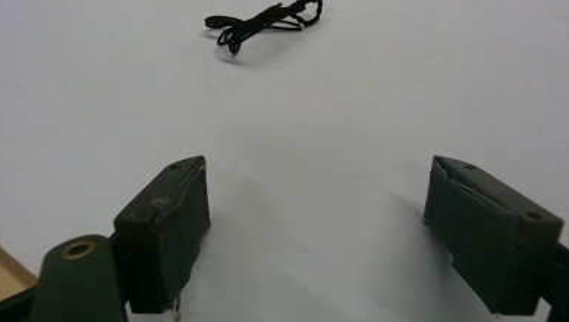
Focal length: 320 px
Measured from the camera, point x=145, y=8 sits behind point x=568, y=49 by 0.034 m.
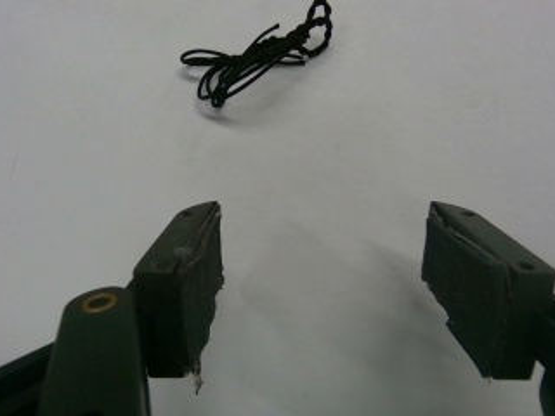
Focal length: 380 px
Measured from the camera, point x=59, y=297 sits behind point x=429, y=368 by 0.020 m.
